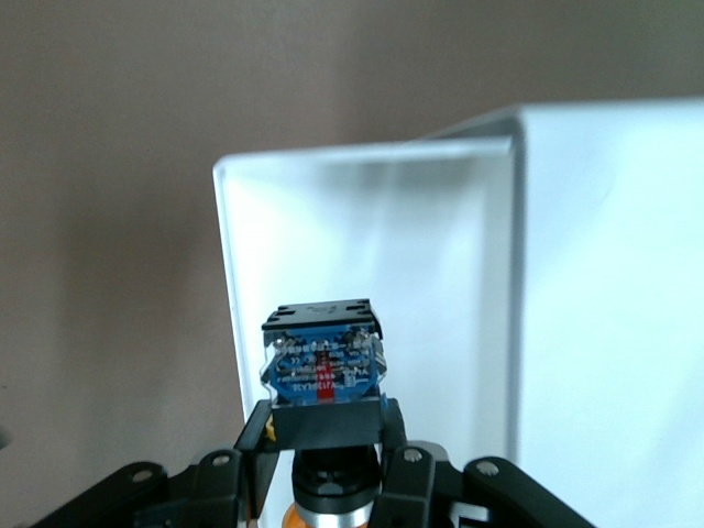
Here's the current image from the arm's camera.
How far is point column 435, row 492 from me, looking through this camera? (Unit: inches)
4.1 inches

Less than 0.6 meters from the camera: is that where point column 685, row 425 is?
yes

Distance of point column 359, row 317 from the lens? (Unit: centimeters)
14.5 centimeters

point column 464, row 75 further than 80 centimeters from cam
no

